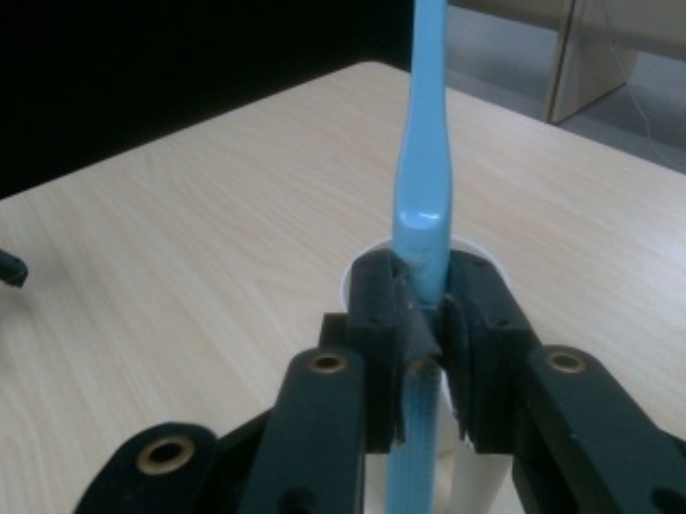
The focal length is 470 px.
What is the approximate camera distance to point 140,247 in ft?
1.298

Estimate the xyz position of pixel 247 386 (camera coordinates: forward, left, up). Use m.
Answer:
(0.289, 0.058, -0.079)

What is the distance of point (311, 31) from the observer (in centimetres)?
68.3

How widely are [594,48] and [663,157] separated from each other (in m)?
0.410

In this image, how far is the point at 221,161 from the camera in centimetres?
48.2

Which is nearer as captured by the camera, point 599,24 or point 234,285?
point 234,285

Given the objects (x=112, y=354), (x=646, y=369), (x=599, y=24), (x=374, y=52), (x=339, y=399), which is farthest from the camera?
(x=599, y=24)

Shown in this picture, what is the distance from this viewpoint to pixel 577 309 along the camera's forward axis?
30.2 centimetres

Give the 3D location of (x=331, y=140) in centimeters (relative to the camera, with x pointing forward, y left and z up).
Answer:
(49.2, 1.2, 12.3)

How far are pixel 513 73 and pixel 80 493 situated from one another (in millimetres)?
1836

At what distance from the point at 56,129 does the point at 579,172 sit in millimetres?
559

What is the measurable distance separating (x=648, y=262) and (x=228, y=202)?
347 millimetres

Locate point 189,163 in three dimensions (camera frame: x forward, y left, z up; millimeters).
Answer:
(485, 155, 95)

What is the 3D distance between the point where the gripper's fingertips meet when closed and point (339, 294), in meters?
0.225

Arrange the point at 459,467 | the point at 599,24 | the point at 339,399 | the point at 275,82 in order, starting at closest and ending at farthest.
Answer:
the point at 339,399, the point at 459,467, the point at 275,82, the point at 599,24

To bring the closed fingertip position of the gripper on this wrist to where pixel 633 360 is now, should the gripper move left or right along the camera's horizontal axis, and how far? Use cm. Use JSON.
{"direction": "right", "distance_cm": 16.0}

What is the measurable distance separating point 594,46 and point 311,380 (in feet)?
5.593

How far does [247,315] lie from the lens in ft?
1.082

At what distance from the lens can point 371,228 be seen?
384 mm

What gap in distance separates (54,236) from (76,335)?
0.128 m

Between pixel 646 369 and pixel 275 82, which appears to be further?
pixel 275 82

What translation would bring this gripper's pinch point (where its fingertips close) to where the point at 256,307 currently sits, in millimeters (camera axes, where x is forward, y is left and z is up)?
(223, 77, -29)

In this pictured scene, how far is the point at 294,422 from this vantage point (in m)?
0.058

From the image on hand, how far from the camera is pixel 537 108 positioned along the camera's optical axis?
1628 mm

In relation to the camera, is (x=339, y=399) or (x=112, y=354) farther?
(x=112, y=354)

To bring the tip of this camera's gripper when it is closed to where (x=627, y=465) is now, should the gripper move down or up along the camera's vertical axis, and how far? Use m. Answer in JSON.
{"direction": "down", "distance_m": 0.016}

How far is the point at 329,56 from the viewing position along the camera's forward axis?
720 millimetres
